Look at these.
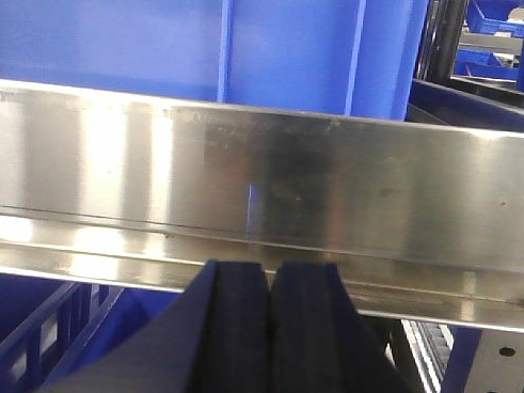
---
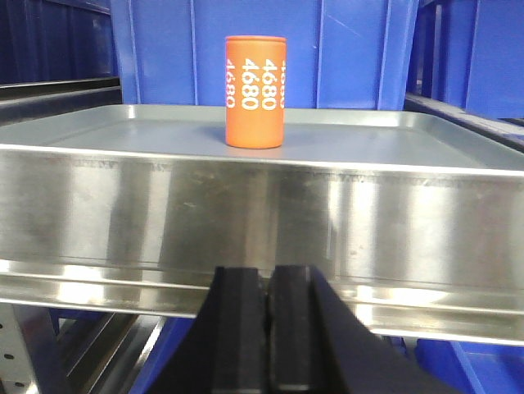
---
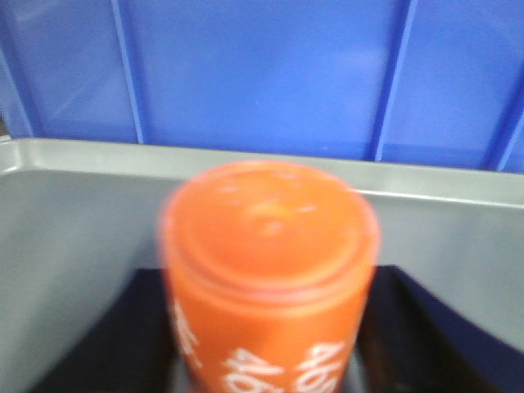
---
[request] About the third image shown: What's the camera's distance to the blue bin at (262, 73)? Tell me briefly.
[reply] The camera is 21.8 cm from the blue bin at (262, 73).
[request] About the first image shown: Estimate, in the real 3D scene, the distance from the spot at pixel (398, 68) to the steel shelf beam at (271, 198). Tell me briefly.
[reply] Best guess: 10.1 cm.
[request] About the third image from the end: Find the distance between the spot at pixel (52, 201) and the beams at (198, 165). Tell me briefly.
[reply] That's roughly 7.6 cm.
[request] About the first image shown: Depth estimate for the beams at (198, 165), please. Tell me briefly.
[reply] Maybe 24.9 cm.
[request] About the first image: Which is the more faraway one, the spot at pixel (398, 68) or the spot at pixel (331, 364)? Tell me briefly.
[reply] That's the spot at pixel (398, 68).
